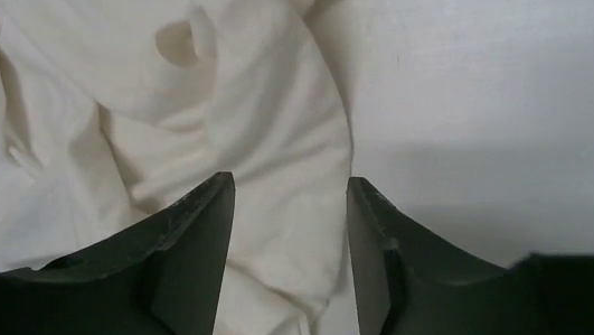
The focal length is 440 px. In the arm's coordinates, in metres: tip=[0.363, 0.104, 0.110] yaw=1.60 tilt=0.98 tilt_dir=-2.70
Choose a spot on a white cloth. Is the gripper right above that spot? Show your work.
White cloth: at (109, 27)
Spot straight below the gripper: (388, 169)
Error right in the picture ≈ -0.219 m
Error up in the picture ≈ 0.097 m
Picture right, in the arm's axes = (cos(yaw), sin(yaw)) = (cos(1.60), sin(1.60)) = (-0.029, 1.000)
Picture up, in the arm's axes = (-sin(yaw), cos(yaw)) = (-1.000, -0.029)
Move = error right · picture right + error up · picture up = -0.219 · (-0.029, 1.000) + 0.097 · (-1.000, -0.029) = (-0.091, -0.222) m
New position = tip + move = (0.363, 0.104) + (-0.091, -0.222) = (0.272, -0.118) m
Length of the move = √((-0.091)² + (-0.222)²) = 0.240 m
Lined up (within 0.02 m)? 0.240 ≥ 0.02, so no
